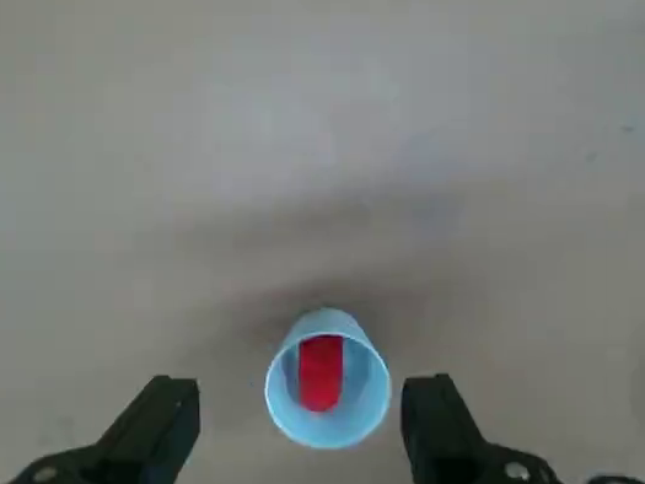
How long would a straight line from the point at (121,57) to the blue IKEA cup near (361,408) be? The segment joining the point at (121,57) and the blue IKEA cup near (361,408) has a length of 300 mm.
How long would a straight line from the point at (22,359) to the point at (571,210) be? The segment joining the point at (22,359) and the point at (571,210) has a length of 443 mm.
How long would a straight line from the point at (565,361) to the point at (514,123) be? The segment joining the point at (565,361) and the point at (514,123) has a length of 195 mm.
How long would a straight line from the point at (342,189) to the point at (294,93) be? The segment joining the point at (342,189) and the point at (294,93) has a length of 78 mm.
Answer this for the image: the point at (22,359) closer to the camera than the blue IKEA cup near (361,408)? No.
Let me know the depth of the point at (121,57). Measured from the camera, the point at (121,57) is 342 mm away.
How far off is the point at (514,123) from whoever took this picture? The camera sees the point at (514,123) at a depth of 350 mm.
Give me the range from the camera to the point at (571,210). Looking through the camera, the point at (571,210) is about 360 mm away.
